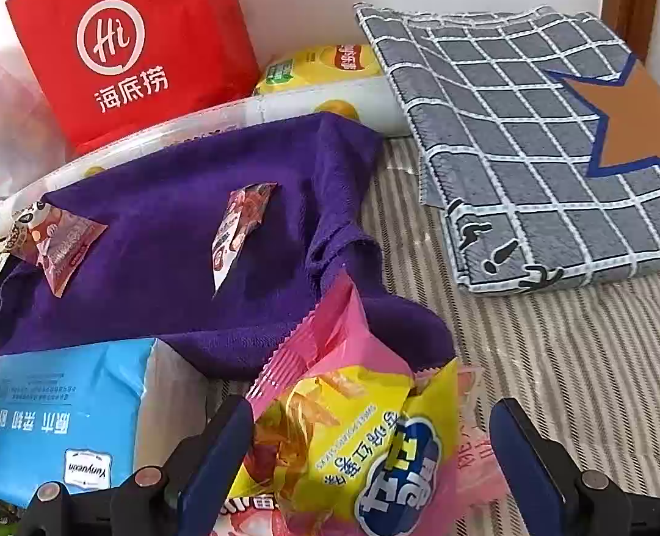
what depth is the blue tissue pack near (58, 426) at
approximately 0.121 m
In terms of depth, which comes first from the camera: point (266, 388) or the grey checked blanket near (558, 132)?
point (266, 388)
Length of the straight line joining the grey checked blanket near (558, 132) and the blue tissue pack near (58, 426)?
approximately 0.353 m
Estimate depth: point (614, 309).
approximately 0.175 m
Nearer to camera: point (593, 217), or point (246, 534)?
point (246, 534)
